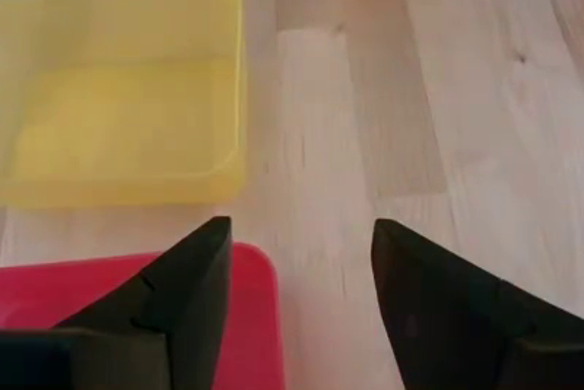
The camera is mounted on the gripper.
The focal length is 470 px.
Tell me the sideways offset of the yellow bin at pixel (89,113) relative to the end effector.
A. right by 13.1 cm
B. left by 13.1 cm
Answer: B
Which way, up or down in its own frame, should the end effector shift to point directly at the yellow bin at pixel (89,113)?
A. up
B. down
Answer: B
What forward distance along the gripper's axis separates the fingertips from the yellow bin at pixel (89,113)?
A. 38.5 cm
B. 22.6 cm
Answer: B
